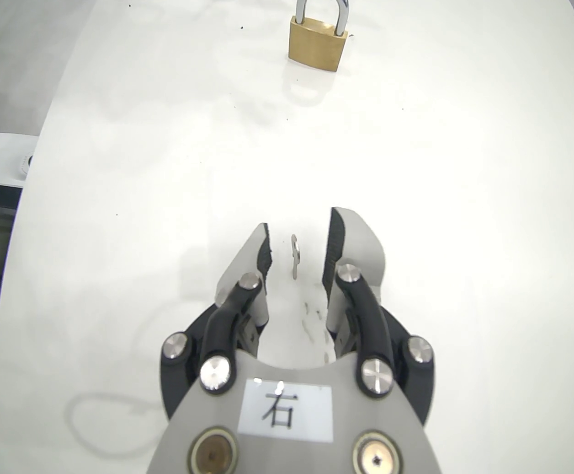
depth order pixel (461, 438) vs pixel (483, 127) - farther: pixel (483, 127)
estimated depth of the counter at (451, 222): 17.0 cm
estimated depth of pixel (176, 45): 17.8 cm
depth reading for pixel (497, 370): 16.0 cm
the counter at (451, 222) → pixel (176, 45) length: 28.2 cm
pixel (435, 167) camera range: 17.5 cm
pixel (512, 342) camera depth: 16.3 cm
